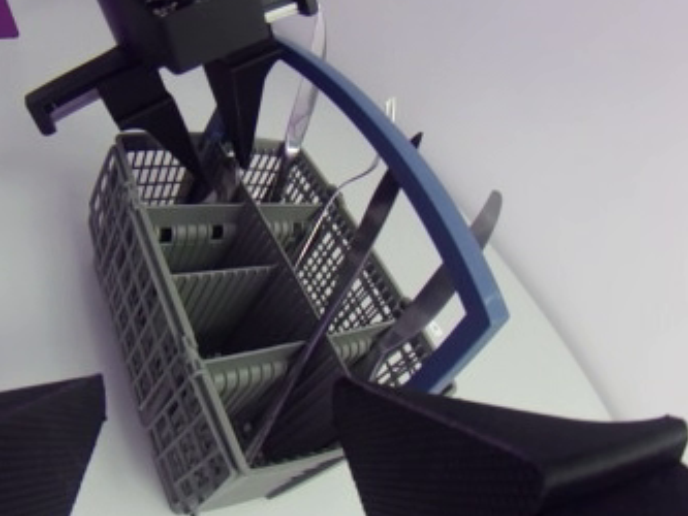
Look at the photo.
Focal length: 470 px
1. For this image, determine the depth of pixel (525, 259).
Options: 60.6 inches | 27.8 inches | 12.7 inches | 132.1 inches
27.8 inches
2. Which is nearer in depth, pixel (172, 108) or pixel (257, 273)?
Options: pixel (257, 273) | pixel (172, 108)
pixel (172, 108)
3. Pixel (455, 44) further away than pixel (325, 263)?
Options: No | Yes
Yes
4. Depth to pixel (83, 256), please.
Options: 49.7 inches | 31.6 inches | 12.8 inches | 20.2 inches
12.8 inches
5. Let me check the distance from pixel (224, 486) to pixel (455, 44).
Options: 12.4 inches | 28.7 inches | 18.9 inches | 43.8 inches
28.7 inches
